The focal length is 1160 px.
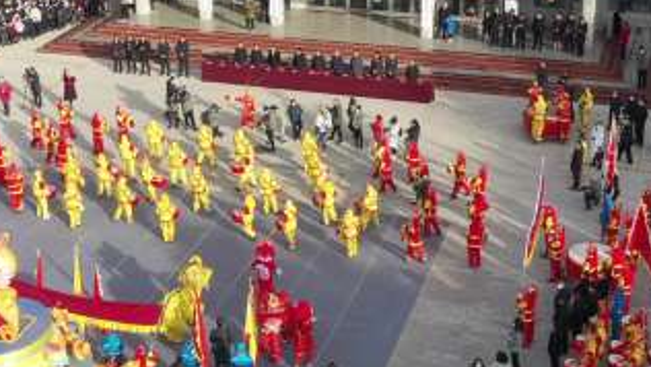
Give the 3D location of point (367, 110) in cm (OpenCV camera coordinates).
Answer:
(130, -225, 3574)

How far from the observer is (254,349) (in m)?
22.2

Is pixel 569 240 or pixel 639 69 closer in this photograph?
pixel 569 240

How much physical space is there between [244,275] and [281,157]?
6848 millimetres

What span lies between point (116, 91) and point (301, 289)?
575 inches

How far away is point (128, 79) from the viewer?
39021 millimetres

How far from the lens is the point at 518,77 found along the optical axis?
38.8 metres

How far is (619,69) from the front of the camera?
127 feet

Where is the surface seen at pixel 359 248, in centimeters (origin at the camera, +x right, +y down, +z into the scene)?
(80, 152, 2739)

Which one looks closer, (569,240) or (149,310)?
(149,310)

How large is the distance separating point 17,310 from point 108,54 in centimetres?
2262

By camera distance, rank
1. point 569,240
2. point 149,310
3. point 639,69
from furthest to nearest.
point 639,69
point 569,240
point 149,310

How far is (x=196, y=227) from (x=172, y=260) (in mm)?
1639

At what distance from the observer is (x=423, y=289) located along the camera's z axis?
84.1ft

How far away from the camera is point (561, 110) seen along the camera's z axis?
32.9m

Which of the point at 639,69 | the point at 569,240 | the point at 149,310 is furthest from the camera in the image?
the point at 639,69

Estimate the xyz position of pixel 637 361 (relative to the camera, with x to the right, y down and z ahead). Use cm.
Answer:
(542, 309, 2038)

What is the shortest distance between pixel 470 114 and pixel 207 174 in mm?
9042

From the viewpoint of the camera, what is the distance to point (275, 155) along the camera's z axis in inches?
1286

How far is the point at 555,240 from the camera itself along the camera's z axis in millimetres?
25849

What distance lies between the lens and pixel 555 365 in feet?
73.5

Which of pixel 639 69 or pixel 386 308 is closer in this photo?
pixel 386 308

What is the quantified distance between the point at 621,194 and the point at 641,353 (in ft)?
33.0
